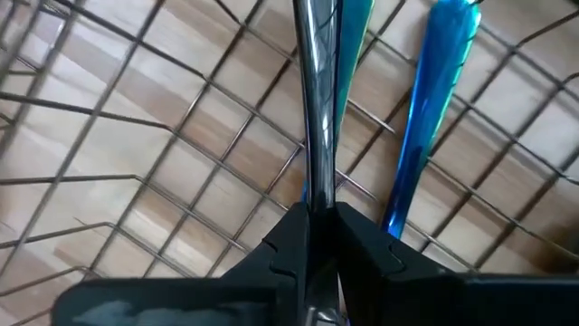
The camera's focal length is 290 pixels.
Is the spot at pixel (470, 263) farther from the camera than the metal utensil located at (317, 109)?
Yes

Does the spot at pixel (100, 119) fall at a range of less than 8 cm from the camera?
No

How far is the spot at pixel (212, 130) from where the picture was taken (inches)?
5.3

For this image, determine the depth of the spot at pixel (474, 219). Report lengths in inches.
5.3

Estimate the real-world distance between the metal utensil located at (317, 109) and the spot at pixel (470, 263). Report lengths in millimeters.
108

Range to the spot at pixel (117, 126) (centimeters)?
13.6

